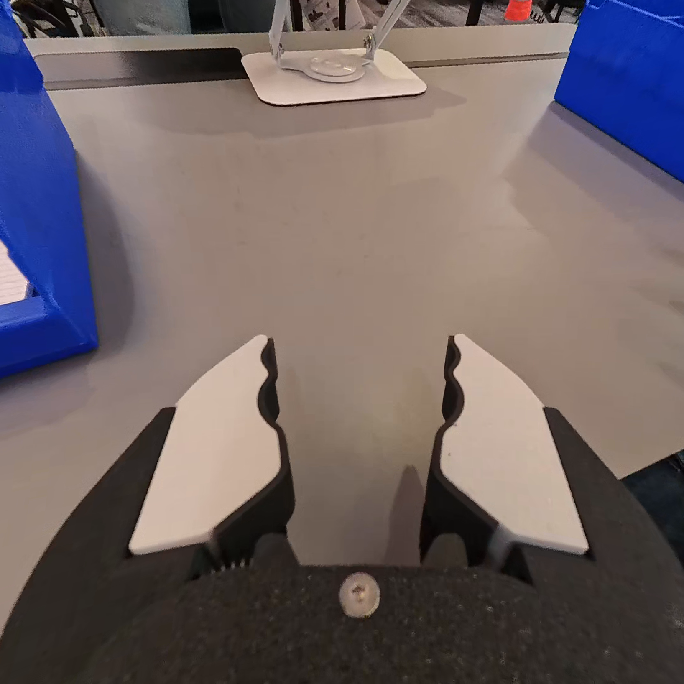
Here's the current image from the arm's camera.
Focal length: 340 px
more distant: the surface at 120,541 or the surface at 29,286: The surface at 29,286.
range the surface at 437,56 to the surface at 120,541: 72 cm.
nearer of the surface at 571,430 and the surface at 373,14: The surface at 571,430.
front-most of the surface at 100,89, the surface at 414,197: The surface at 414,197.
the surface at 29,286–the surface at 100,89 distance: 33 cm.
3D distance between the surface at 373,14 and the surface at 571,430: 441 cm.
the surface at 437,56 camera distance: 55 cm.
